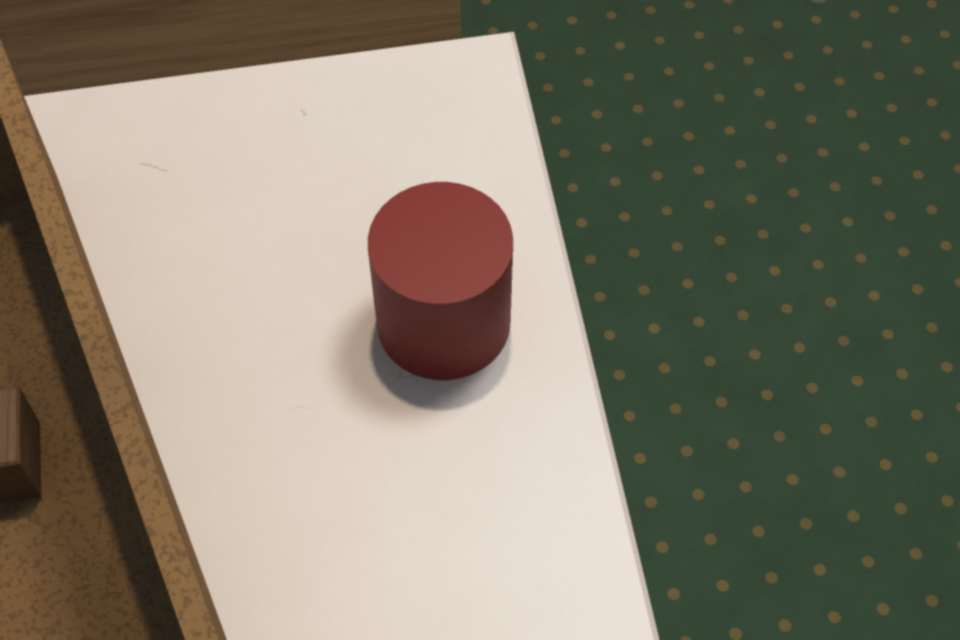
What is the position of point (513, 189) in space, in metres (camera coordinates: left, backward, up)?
(-0.012, -0.530, 0.046)

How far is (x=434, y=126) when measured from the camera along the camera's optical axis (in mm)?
544

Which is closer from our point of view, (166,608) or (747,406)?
(166,608)

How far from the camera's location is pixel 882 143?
5.050 ft

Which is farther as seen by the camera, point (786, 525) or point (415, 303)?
point (786, 525)

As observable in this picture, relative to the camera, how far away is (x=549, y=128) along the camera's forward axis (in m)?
1.549

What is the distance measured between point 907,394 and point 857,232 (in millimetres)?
183

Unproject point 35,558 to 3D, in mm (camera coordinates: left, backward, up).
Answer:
(136, -456, -73)

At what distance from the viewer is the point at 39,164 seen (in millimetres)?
443

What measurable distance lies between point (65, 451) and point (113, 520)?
1.17 inches

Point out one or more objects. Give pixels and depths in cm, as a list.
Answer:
- cylinder (441, 279): 45.3 cm

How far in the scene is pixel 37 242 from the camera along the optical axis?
51.5 cm

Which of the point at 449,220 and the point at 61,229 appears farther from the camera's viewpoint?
the point at 449,220

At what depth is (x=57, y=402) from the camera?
48.3 cm

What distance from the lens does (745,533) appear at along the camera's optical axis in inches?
52.02

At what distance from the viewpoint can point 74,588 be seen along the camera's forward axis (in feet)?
1.481

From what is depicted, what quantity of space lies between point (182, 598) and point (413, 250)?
135 mm

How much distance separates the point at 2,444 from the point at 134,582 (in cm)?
5.7
